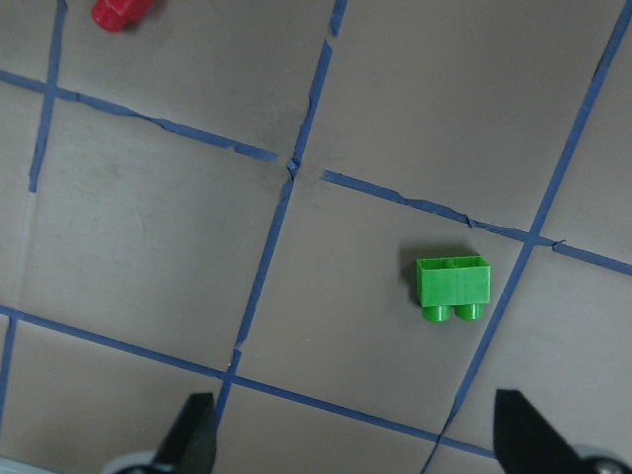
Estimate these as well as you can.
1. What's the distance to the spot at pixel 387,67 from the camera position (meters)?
I'd say 0.407 meters.
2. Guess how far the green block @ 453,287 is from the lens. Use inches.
Approximately 16.6 inches.
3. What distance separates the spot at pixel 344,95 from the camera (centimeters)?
41.5 centimeters, roughly.
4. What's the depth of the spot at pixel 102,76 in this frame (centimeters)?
Close to 42.1 centimeters.
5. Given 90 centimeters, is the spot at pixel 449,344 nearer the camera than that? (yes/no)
Yes.
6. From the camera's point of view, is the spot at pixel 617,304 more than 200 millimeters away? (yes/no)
Yes.
